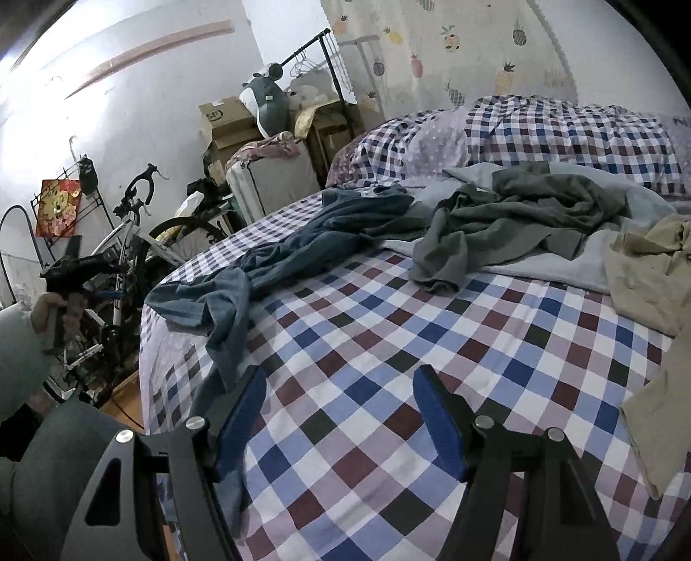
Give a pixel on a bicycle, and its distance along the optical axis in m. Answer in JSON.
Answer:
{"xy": [129, 241], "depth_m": 1.081}

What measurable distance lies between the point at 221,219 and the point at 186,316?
138.2 cm

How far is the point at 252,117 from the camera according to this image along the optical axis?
1316 millimetres

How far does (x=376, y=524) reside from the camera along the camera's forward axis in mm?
115

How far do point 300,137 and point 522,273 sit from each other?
1.350m

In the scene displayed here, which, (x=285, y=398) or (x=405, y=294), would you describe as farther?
(x=405, y=294)

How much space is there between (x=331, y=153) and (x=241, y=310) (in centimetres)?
127.6

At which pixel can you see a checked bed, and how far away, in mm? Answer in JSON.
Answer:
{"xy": [388, 345], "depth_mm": 254}

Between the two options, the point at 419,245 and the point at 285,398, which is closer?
the point at 285,398

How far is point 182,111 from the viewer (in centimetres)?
130.9

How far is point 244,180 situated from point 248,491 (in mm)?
1293

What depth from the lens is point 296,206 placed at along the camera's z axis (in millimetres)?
886

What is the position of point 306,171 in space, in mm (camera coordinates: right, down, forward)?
(-183, -686, 1299)

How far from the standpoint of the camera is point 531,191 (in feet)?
1.082

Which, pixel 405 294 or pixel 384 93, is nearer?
pixel 405 294

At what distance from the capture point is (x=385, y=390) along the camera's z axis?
0.677 ft

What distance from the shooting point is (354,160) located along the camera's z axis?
2.854ft

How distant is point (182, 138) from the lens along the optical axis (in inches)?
55.23

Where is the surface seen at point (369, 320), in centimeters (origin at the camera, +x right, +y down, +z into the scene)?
(3.1, 2.3, 29.6)
